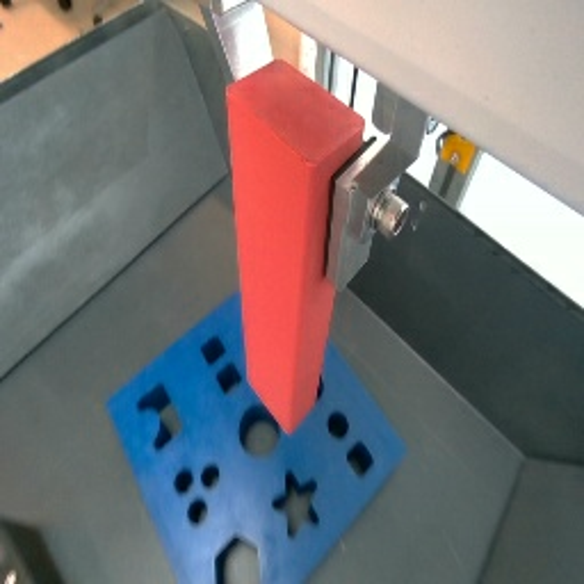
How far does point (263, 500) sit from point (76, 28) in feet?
7.571

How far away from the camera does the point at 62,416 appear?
0.425 meters

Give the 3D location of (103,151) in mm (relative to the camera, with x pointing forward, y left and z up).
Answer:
(494, 254, 147)

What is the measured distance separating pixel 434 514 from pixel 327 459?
0.439 feet

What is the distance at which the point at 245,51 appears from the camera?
5.10 inches

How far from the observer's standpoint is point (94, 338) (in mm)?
467

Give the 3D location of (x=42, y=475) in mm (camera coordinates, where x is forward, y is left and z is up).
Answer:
(397, 274, -155)

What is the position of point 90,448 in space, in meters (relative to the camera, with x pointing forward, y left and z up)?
(0.410, 0.227, -0.136)

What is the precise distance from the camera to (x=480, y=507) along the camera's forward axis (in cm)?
38.7

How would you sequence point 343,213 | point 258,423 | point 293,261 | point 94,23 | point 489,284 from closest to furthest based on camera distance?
1. point 343,213
2. point 293,261
3. point 489,284
4. point 258,423
5. point 94,23

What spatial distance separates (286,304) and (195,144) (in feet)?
1.523

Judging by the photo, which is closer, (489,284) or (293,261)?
(293,261)

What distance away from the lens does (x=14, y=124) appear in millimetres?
442

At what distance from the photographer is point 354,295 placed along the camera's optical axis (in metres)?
0.498

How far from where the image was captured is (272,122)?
4.43 inches

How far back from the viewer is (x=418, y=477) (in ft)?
1.310

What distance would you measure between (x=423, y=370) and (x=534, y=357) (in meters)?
0.124

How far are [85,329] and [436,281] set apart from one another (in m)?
0.449

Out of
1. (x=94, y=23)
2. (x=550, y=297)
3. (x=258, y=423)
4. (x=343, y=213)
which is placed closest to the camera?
(x=343, y=213)

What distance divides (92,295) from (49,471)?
17.4cm

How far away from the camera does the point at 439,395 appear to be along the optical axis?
1.439ft

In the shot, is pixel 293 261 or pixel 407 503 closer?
pixel 293 261
